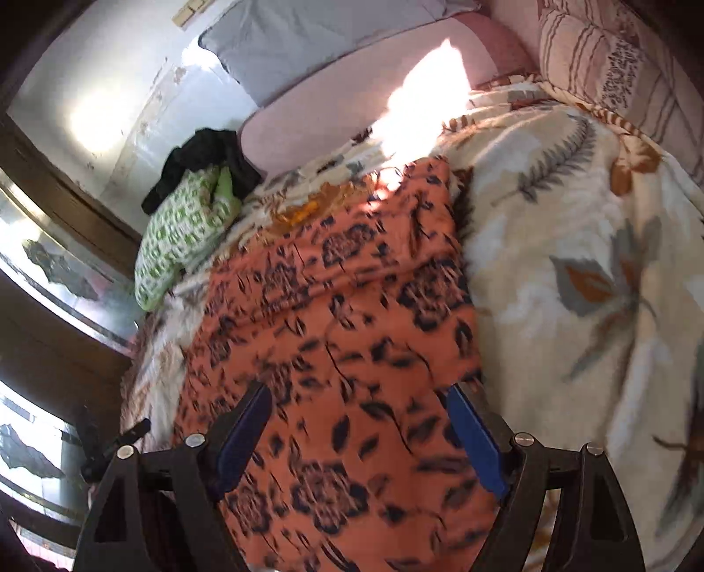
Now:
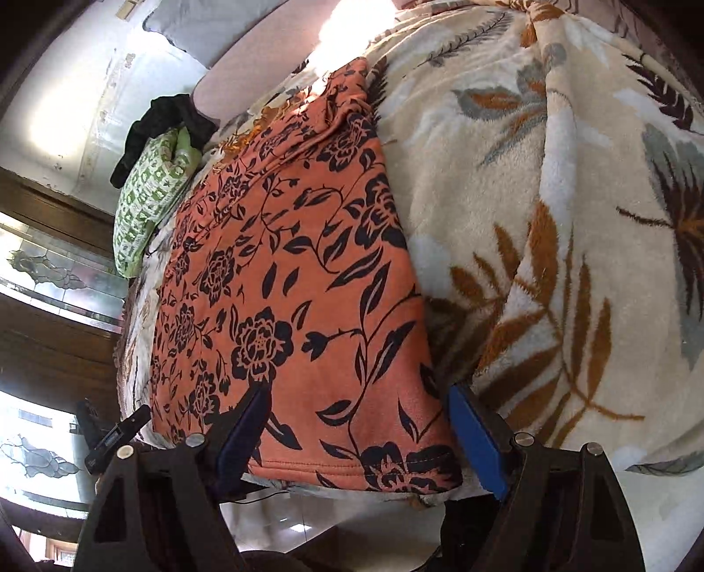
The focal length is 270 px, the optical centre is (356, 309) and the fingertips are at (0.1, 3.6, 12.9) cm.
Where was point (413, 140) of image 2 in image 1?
[509, 319]
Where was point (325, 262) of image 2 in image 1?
[409, 443]
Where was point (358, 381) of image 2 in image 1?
[432, 552]
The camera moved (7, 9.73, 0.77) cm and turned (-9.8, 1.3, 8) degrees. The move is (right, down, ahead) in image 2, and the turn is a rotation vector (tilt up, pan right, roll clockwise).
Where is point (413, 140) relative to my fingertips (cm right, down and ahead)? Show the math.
In image 1: (509, 319)
Lens distortion: too large to triangulate
Estimated depth ~ 18.4 cm
Right of the camera ~ 4.6 cm
Down from the camera ~ -13.7 cm
From the fingertips = (right, down, depth) - fingertips = (4.6, -13.7, 18.4) - (0.1, 3.6, 12.9) = (4.5, -17.3, 5.5) cm
Would closing now pinch that exact spot? no
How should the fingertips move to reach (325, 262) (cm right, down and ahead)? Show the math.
In image 1: (409, 443)
Lens distortion: too large to triangulate
Estimated depth ~ 19.3 cm
Right of the camera = (x - centre x) * depth / focal length = (325 - 356) * 19.3 / 270 = -2.2 cm
Down from the camera = (y - centre y) * depth / focal length = (262 - 309) * 19.3 / 270 = -3.4 cm
From the fingertips = (right, down, depth) - fingertips = (-2.2, -3.4, 19.3) - (0.1, 3.6, 12.9) = (-2.3, -7.0, 6.4) cm
Would closing now pinch that exact spot? no
